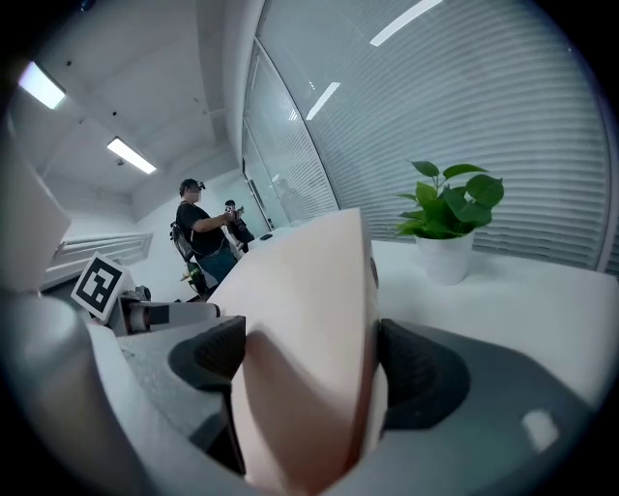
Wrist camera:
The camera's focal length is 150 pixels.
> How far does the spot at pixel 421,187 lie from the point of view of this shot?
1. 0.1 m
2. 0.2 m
2
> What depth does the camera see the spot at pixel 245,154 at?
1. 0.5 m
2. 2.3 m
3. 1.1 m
2
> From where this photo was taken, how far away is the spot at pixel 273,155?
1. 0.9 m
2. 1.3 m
2
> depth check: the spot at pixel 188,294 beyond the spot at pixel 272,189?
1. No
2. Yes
2
